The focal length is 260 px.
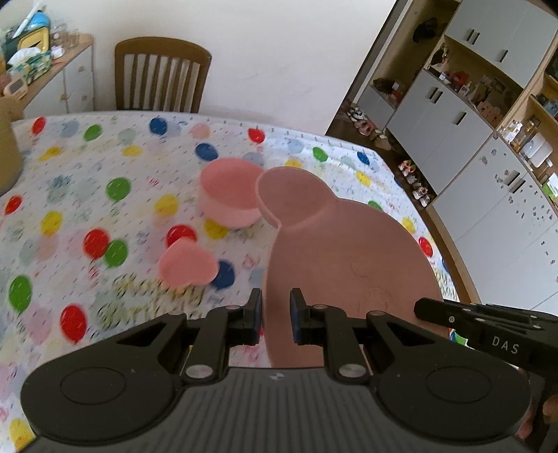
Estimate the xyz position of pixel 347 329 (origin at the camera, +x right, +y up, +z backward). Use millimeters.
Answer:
(25, -33, -84)

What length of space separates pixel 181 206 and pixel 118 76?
0.975 m

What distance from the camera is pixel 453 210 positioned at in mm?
1800

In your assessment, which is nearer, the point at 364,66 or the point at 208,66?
the point at 208,66

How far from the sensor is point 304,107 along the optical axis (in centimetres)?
129.0

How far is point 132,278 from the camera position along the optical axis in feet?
0.966

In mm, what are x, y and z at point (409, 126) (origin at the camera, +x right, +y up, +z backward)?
(1312, 1045, -2173)

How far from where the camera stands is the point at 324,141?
0.641 meters

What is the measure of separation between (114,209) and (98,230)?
44 millimetres

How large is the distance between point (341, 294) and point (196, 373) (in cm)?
15.2

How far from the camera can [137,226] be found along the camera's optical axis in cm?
33.7

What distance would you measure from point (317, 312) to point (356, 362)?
41 mm

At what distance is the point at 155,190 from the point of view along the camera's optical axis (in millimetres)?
382

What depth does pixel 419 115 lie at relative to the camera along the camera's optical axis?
6.675ft

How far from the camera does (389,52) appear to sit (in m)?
2.271

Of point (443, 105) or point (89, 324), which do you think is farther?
point (443, 105)

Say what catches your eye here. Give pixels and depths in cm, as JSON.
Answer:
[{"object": "wooden chair", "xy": [162, 80], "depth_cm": 93.2}, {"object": "large pink bear-shaped plate", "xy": [348, 265], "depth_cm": 20.6}, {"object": "pink bowl", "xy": [230, 195], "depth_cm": 37.3}, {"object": "small pink heart-shaped dish", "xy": [188, 265], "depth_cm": 31.6}]

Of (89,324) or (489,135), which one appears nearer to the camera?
(89,324)
